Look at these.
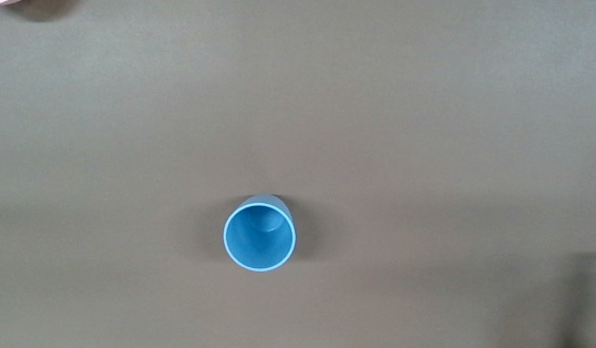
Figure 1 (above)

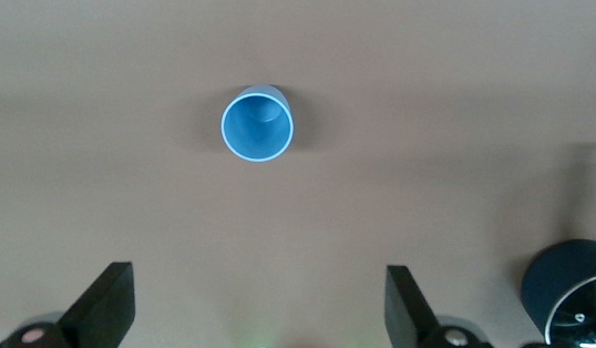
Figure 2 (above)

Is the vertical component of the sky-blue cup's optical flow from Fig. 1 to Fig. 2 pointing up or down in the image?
up
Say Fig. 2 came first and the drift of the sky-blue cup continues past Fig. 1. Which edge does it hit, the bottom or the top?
the bottom
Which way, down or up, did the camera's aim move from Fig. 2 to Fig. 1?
up
